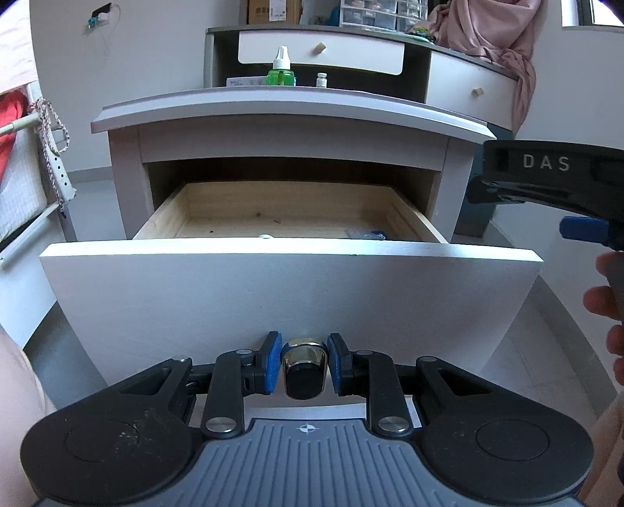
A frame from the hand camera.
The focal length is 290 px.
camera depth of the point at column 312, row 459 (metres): 0.05
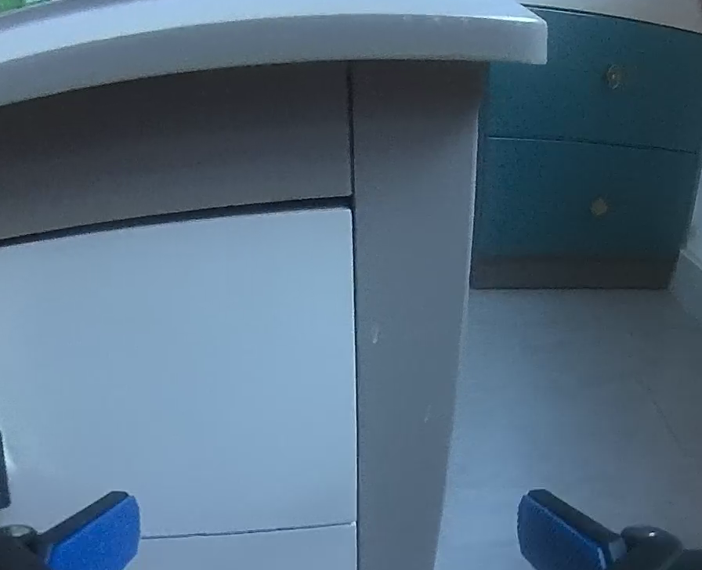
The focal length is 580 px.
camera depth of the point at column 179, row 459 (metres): 0.22
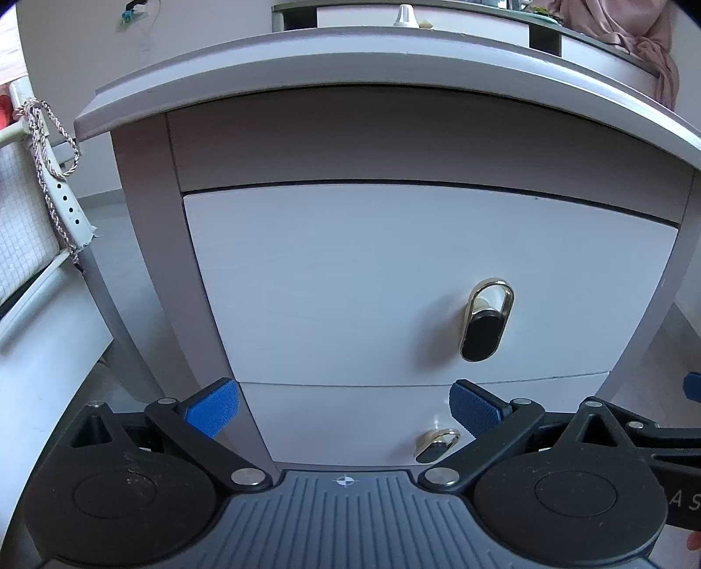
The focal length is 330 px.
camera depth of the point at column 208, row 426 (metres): 0.11
